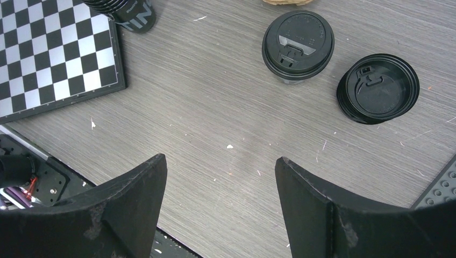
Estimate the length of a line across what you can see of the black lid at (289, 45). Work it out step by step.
Physical size ≈ 8.5 cm
Opposite edges: (262, 45), (333, 45)
Size in pixels = 333 − 262 = 71 px
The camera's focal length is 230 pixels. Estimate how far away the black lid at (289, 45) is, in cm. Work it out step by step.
Distance from the camera = focal length × physical size / size in pixels = 230 × 8.5 / 71 = 27.5 cm
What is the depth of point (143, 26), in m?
0.426
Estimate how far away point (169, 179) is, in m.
0.420
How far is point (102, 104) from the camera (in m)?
0.457
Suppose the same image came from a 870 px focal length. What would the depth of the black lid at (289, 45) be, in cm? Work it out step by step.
Distance from the camera = focal length × physical size / size in pixels = 870 × 8.5 / 71 = 104.2 cm
